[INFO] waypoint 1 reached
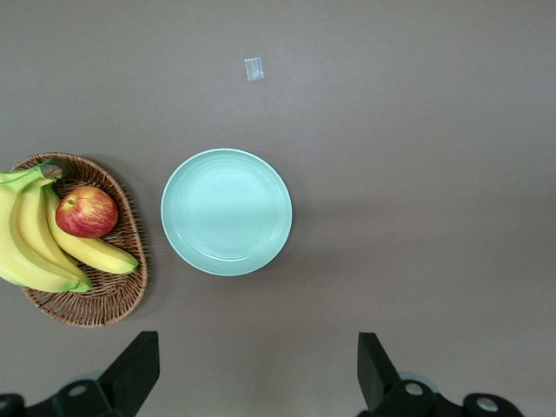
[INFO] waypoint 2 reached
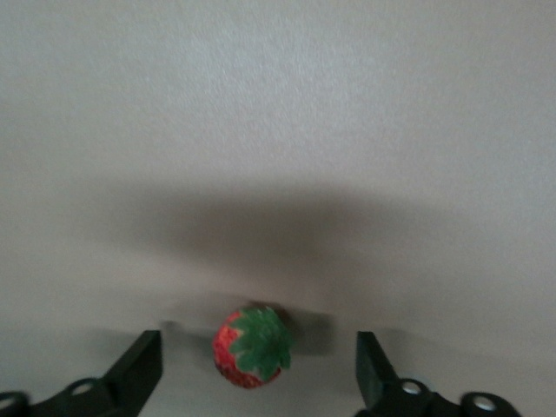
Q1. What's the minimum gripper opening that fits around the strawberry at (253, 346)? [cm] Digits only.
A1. 3.3

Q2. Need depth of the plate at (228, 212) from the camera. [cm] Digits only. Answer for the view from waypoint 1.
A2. 52.9

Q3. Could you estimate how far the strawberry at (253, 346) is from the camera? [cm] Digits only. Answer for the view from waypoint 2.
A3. 13.6

